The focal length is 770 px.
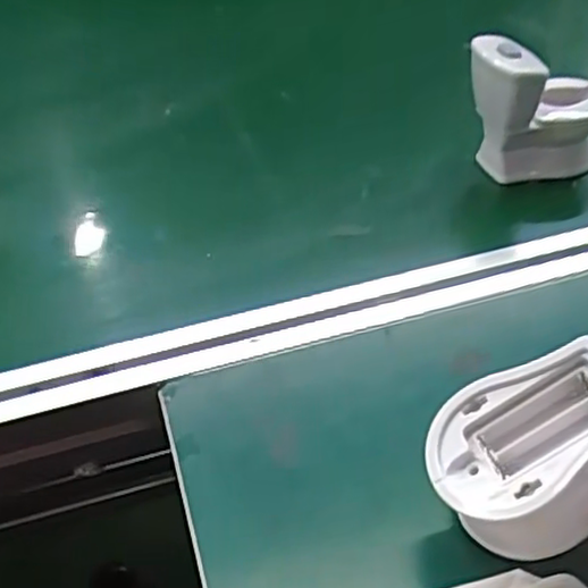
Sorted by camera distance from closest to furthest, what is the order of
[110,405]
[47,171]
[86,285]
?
[110,405], [47,171], [86,285]

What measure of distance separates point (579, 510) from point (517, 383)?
60 millimetres

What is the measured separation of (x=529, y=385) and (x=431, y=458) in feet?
0.171

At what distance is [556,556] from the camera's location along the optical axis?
0.327m

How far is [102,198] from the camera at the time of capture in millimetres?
795

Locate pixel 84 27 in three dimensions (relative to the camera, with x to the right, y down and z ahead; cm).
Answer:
(-20.2, -25.7, 74.5)

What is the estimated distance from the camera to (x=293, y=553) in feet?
2.234

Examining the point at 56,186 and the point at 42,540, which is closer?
the point at 56,186

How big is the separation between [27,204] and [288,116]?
27.7 centimetres

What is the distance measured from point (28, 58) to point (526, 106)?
493 millimetres

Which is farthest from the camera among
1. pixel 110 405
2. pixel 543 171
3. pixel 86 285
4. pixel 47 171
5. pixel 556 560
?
pixel 86 285

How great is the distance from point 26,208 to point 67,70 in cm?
14.1

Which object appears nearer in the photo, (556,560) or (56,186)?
(556,560)

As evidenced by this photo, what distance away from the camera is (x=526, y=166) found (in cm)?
57.1

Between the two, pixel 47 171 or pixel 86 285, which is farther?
pixel 86 285

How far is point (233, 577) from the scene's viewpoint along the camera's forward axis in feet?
2.262

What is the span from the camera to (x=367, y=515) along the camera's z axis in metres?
0.653

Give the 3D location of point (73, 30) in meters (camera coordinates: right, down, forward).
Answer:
(-0.216, -0.258, 0.753)

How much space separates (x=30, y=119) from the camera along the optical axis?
2.401ft

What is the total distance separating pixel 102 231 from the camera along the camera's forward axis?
816 millimetres

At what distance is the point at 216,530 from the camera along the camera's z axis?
682 millimetres

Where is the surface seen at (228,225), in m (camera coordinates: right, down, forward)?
(-0.069, -0.073, 0.812)

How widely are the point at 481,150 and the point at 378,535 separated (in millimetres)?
331
